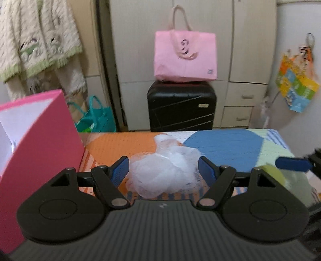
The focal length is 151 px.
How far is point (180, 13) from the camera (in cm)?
63.8
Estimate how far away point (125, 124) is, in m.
1.102
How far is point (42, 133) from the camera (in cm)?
11.7
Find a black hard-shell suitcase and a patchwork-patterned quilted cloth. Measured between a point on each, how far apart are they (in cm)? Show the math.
Black hard-shell suitcase: at (181, 106), depth ≈ 72.1 cm
Patchwork-patterned quilted cloth: at (221, 149), depth ≈ 22.4 cm
Difference across the image ≈ 12.5 cm
Depth difference = 72.1 - 22.4 = 49.7 cm
Straight-line distance = √(difference across the image² + depth difference²) = √(12.5² + 49.7²) = 51.2 cm
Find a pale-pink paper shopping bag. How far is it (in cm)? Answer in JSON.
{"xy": [185, 58], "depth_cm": 67.9}
